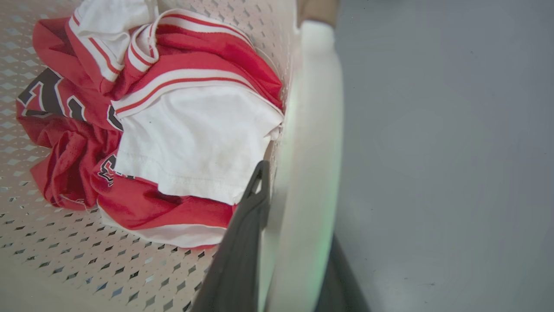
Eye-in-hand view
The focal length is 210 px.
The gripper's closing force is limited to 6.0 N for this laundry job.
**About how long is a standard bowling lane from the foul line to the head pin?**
It is about 18.3 metres, or 60 feet, long.

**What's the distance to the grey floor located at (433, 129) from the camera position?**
In camera coordinates, the grey floor located at (433, 129) has a depth of 21.3 cm.

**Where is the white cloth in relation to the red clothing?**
The white cloth is lying on top of the red clothing inside the basket.

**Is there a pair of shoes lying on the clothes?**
No, there are no shoes there.

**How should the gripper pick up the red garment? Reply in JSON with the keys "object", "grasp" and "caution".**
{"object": "red garment", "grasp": "pinch a loose fold and lift slowly", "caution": "avoid catching the holes or rim of the basket"}

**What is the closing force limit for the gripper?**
6.0 N

